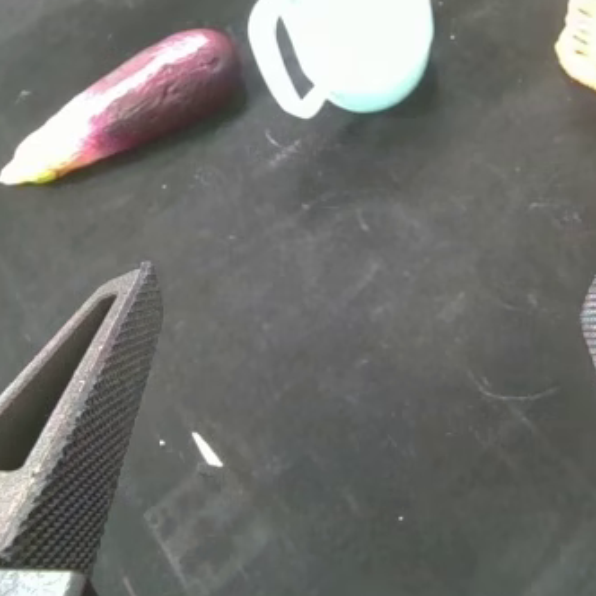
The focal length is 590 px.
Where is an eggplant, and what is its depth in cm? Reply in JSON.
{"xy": [175, 85], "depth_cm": 33.1}
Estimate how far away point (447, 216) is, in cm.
28.9
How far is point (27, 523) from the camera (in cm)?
7.5
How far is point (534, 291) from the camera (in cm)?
26.4
